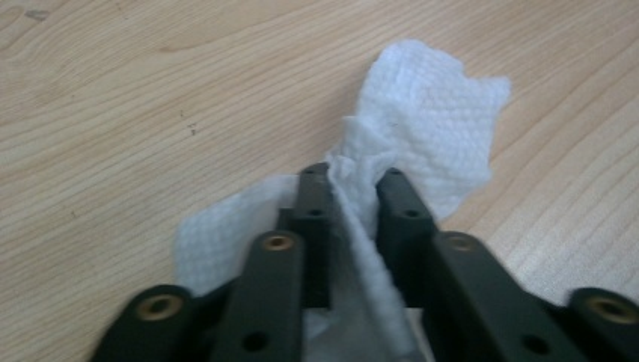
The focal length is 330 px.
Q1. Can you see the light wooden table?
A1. Yes

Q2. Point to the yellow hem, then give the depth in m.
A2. I can't find the yellow hem in this picture.

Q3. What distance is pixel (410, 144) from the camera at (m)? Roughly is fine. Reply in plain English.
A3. Pixel (410, 144) lies at roughly 0.10 m from the camera.

